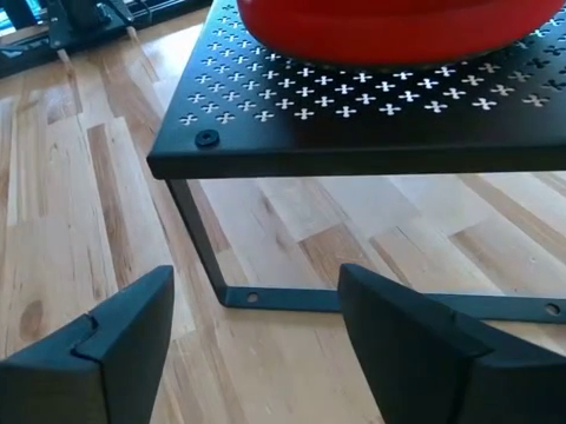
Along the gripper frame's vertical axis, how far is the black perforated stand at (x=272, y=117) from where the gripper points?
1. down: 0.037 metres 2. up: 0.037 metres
2
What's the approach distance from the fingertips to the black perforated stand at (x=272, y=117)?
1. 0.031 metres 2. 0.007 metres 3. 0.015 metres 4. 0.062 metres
4
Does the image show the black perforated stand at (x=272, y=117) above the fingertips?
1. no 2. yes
2
